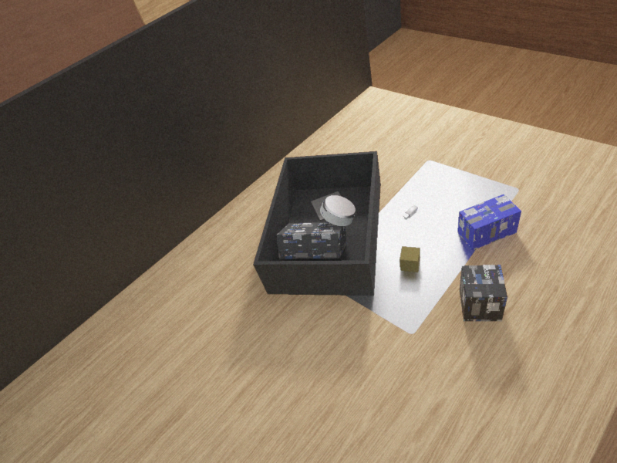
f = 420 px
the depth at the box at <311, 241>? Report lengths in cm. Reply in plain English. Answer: Roughly 99.2 centimeters.
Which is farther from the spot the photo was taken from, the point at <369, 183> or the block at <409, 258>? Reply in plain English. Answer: My answer is the point at <369, 183>.
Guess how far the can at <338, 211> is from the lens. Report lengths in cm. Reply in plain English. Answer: I'd say 101.1 centimeters.
